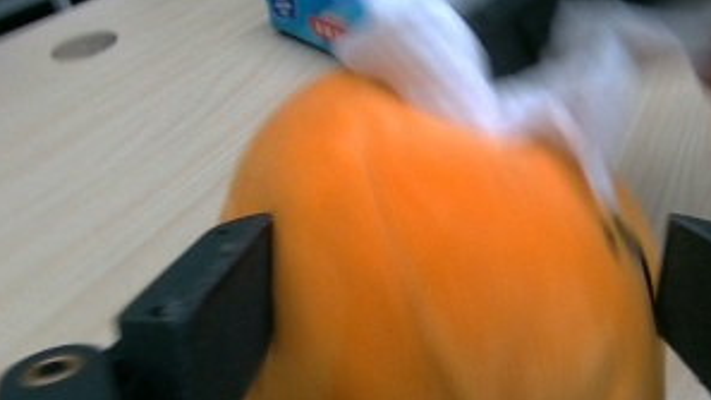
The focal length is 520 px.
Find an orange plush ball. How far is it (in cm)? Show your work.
Position in the image: (458, 379)
Opposite edges: (276, 283), (647, 283)
Apparent size = 647 − 276 = 371 px
True size ≈ 6.6 cm
Depth = focal length × true size ÷ apparent size = 520 × 6.6 ÷ 371 = 9.3 cm
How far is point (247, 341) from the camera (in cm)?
7.7
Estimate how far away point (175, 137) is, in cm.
30.7
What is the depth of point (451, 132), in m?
0.11
